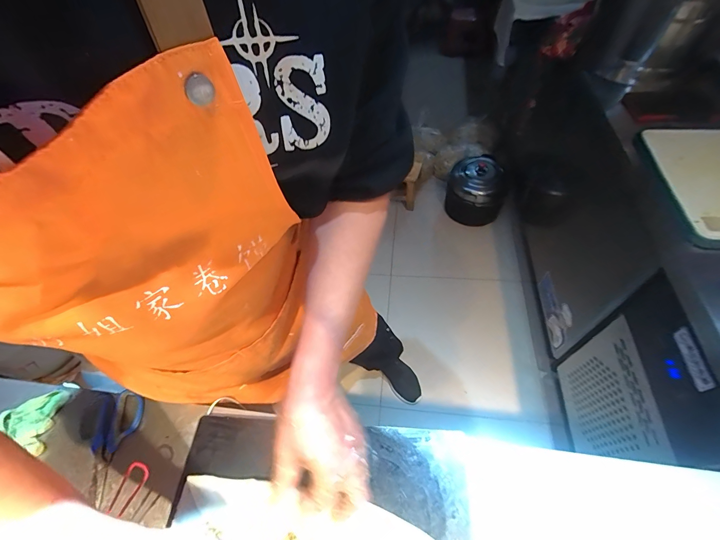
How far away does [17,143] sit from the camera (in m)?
0.157

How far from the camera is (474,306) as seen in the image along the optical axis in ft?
5.209

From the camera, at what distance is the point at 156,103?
16.6 cm

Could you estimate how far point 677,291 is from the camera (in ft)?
2.072

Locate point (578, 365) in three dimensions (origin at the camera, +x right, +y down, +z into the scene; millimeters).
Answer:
(651, 286, 995)

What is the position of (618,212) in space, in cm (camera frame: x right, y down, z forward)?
(66.5, -14.9, 85.9)

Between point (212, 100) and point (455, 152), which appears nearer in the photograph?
point (212, 100)

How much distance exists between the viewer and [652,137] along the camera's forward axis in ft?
2.631

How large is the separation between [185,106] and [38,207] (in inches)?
3.28

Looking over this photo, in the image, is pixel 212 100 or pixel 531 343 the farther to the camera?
pixel 531 343

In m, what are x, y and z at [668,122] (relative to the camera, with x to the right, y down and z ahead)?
(0.779, -0.371, 0.843)

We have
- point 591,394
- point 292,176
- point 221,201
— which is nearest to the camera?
point 221,201

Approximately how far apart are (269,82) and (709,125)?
1.141m

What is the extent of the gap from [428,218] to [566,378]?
1053mm

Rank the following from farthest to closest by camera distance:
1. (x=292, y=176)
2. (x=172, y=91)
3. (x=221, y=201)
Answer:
1. (x=292, y=176)
2. (x=221, y=201)
3. (x=172, y=91)

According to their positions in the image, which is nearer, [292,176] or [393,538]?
[292,176]

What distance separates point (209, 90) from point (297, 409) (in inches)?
11.65

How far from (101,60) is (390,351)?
110.2 centimetres

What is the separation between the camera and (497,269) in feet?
5.284

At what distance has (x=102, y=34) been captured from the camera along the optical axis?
0.458ft

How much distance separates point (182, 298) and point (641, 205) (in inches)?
37.06

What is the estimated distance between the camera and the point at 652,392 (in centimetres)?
68.7

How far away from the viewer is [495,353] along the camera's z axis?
141.3 centimetres
